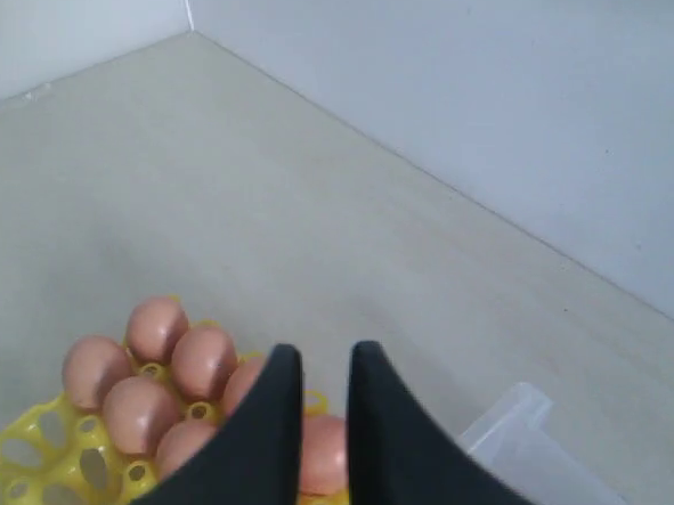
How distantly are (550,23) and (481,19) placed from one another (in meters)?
0.06

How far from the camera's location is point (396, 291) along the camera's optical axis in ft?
1.57

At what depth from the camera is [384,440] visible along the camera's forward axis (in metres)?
0.08

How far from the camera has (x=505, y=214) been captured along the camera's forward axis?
0.53 m

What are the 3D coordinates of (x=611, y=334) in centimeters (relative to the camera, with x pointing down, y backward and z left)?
(6.3, -44.4, -21.2)

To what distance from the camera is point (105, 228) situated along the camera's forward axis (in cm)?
54.8

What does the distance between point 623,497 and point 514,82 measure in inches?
11.85

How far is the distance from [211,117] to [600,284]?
46.4cm

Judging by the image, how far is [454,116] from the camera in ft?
1.69

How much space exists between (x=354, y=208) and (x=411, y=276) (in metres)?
0.10

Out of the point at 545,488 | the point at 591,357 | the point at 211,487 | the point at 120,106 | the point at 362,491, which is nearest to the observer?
the point at 211,487

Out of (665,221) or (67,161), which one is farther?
(67,161)

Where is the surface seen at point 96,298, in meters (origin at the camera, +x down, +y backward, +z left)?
(0.039, -0.486, 0.208)

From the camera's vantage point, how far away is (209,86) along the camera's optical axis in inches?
28.83

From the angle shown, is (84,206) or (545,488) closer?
(545,488)

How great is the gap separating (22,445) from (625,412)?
0.41 meters

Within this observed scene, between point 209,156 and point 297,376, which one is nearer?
point 297,376

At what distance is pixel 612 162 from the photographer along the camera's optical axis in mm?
419

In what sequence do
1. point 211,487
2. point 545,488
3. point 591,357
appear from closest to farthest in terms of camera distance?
point 211,487 → point 545,488 → point 591,357

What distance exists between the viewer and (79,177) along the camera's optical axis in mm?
606

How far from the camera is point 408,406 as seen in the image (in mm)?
92

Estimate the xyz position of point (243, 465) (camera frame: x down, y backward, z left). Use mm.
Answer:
(28, -75, 12)

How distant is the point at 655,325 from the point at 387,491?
0.45m
